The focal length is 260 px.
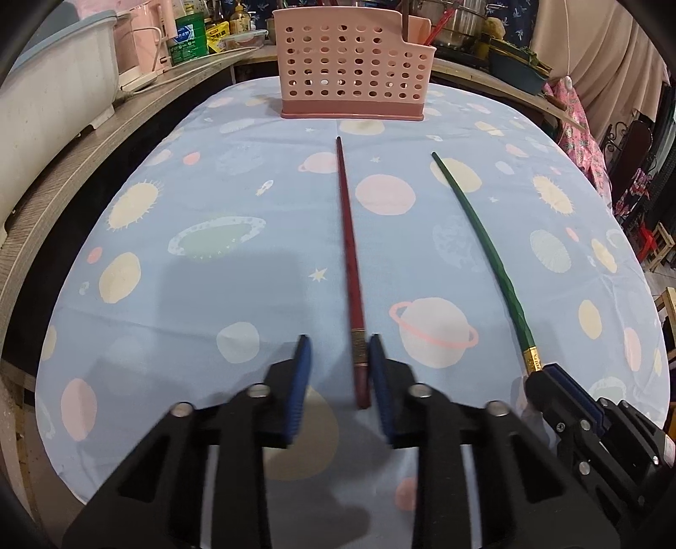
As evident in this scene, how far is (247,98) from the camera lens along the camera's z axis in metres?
0.329

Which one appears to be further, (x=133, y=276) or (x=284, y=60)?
(x=284, y=60)

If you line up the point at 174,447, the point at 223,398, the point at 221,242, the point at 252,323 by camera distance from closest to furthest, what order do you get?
the point at 174,447
the point at 223,398
the point at 252,323
the point at 221,242

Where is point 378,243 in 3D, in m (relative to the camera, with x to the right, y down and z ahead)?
(0.026, -0.020, 0.166)

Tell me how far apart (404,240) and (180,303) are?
0.150m

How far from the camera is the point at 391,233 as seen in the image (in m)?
0.170

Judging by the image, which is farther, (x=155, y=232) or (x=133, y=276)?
(x=155, y=232)

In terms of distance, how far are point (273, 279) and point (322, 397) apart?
0.072m

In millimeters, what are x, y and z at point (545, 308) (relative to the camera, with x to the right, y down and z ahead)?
(146, 24, 140)

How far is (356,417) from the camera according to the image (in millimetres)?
109

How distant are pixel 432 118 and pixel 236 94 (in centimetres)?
32.7

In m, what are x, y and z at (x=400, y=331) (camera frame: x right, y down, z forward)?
(0.032, 0.031, 0.133)

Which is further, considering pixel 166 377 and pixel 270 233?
pixel 270 233

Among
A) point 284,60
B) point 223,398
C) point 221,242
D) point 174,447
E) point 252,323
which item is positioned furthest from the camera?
point 284,60

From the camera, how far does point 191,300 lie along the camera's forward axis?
14.0 centimetres

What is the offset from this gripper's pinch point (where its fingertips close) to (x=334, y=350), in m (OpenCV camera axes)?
(-0.002, 0.004, -0.003)

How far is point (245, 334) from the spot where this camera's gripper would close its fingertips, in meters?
0.050

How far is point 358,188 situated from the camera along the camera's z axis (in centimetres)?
19.5

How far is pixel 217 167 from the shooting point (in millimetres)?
214

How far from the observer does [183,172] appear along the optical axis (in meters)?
0.213

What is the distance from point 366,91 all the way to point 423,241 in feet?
0.696

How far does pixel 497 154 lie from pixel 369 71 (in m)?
0.181

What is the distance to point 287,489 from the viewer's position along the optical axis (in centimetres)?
8.7

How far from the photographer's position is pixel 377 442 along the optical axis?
102 mm

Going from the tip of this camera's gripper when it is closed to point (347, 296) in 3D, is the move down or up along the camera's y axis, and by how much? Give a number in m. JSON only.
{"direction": "up", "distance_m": 0.022}

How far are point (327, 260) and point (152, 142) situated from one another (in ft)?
1.131

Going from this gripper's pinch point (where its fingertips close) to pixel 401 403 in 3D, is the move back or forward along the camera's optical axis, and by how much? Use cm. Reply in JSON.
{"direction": "back", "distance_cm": 5.5}
